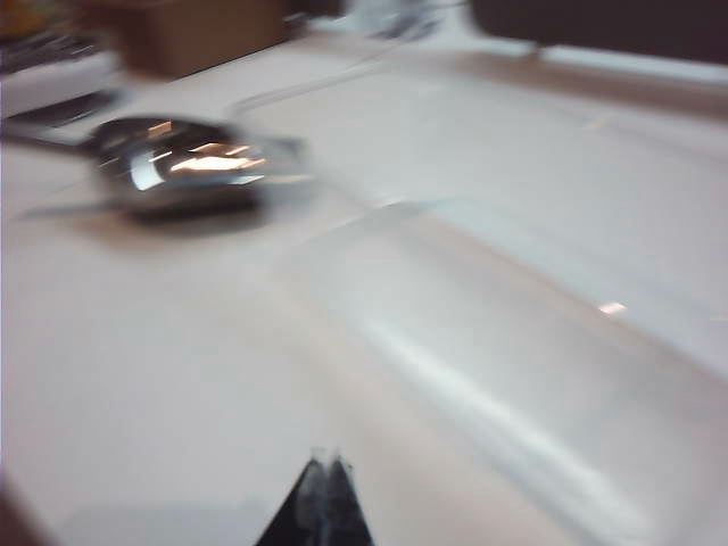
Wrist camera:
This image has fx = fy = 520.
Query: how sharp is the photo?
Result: quite blurry, looks like motion blur
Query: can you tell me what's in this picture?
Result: a white tabletop with a shiny rounded metallic object, a clear see-through item lying near the gripper tip, and a brown box in the background.
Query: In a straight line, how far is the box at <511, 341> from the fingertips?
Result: 193 mm
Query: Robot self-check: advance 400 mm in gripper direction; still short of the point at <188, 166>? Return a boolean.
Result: False
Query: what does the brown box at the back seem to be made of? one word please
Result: cardboard
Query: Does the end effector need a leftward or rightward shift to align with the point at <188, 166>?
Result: Left
